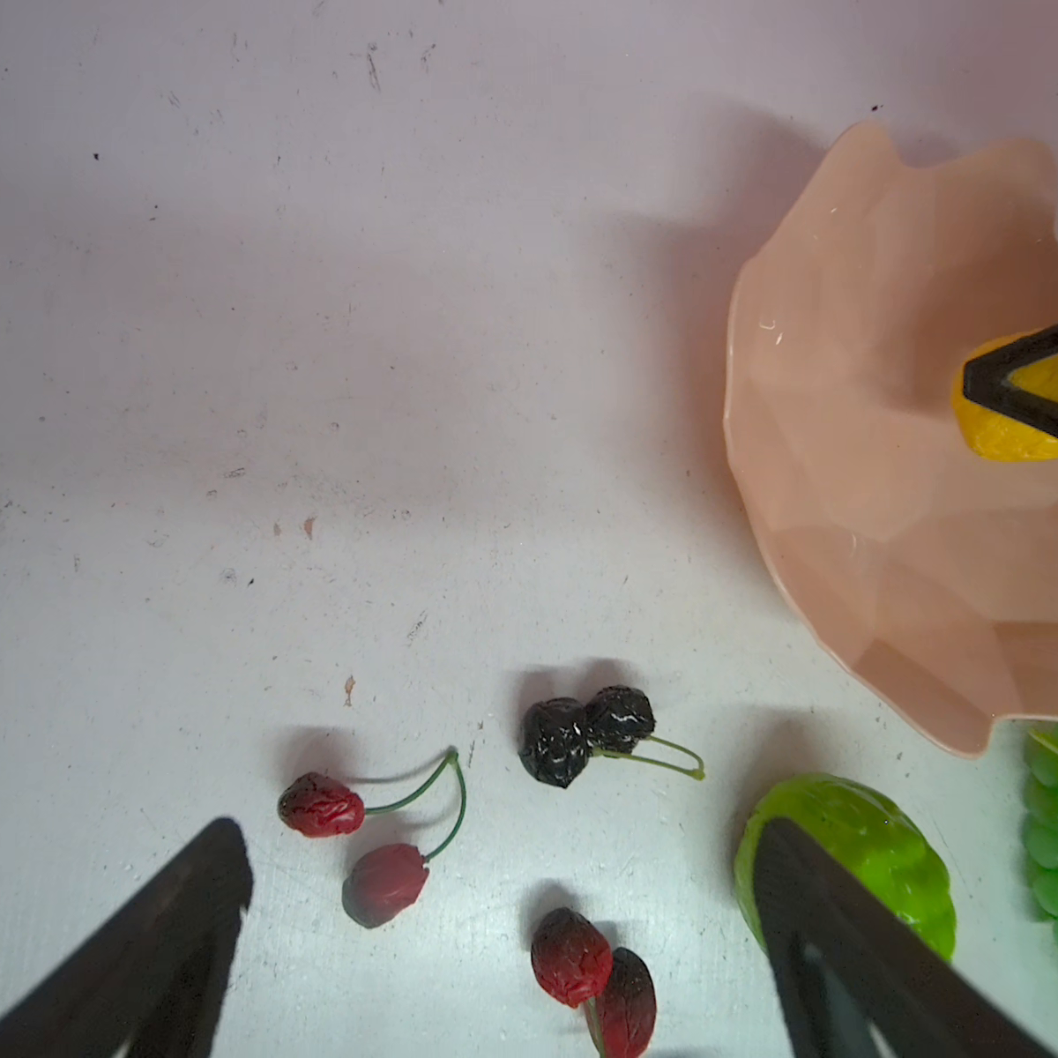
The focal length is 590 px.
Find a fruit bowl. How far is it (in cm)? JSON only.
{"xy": [962, 570], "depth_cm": 29.5}
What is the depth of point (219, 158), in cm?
25.1
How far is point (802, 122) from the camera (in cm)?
32.4
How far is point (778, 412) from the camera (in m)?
0.286
